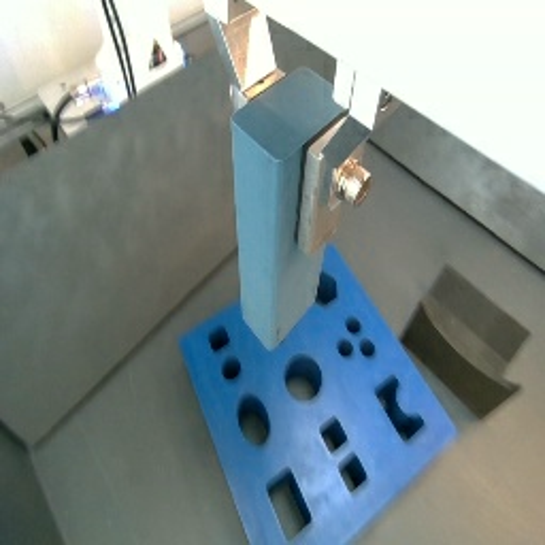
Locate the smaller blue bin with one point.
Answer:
This photo doesn't show any smaller blue bin.
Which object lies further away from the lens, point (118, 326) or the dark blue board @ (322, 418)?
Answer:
point (118, 326)
